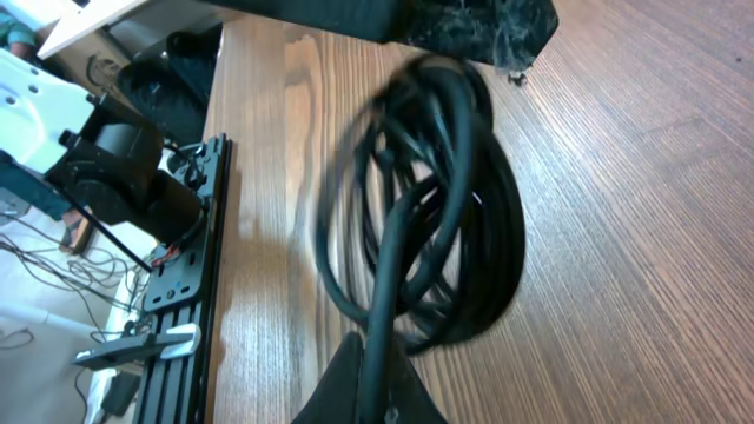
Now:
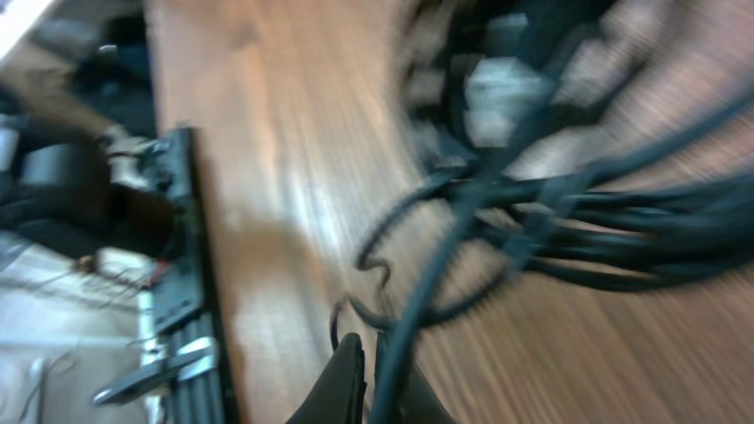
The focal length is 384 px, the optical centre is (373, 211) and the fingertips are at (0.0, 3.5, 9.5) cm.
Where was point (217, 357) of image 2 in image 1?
[198, 345]
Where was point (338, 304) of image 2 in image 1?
[320, 322]
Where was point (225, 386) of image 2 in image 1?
[200, 374]
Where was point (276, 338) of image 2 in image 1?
[257, 340]
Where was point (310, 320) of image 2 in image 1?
[292, 330]
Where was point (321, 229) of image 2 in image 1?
[322, 252]
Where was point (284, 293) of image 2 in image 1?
[275, 302]
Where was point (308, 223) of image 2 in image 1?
[312, 245]
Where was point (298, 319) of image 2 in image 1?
[282, 327]
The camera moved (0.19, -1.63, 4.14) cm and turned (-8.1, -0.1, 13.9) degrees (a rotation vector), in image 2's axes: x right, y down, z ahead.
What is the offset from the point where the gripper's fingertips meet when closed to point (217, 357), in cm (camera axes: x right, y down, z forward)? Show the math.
In image 1: (198, 345)
Lens distortion: small
Without the rotation = (198, 345) rotated by (8.1, 0.1, -13.9) degrees = (236, 323)
Shift in y = 323 − 357 = -34 px
Pixels from centre = 323 − 211 = 112 px
Depth = (focal length × move down − pixels from centre × move ahead) ÷ shift = (384 × (-1.63) − 112 × 4.14) ÷ (-34) = (-625.92 − 463.68) ÷ (-34) = -1089.6 ÷ (-34) = 32.0 cm
Right of the camera ≈ -13.2 cm
Down from the camera ≈ 12.4 cm
Offset = (right, down, depth) − fingertips = (-13.2, 12.4, 32.0) − (0.0, 3.5, 9.5) = (-13.2, 8.9, 22.5) cm
Between the fingers? no
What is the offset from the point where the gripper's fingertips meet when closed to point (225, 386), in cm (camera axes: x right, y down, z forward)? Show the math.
In image 1: (200, 374)
Lens distortion: small
Without the rotation = (200, 374) rotated by (8.1, 0.1, -13.9) degrees = (246, 347)
Shift in y = 347 − 386 = -39 px
Pixels from centre = 347 − 211 = 136 px
Depth = (focal length × move down − pixels from centre × move ahead) ÷ shift = (384 × (-1.63) − 136 × 4.14) ÷ (-39) = (-625.92 − 563.04) ÷ (-39) = -1188.96 ÷ (-39) = 30.5 cm
Right of the camera ≈ -11.9 cm
Down from the camera ≈ 14.1 cm
Offset = (right, down, depth) − fingertips = (-11.9, 14.1, 30.5) − (0.0, 3.5, 9.5) = (-11.9, 10.6, 21.0) cm
Between the fingers? no
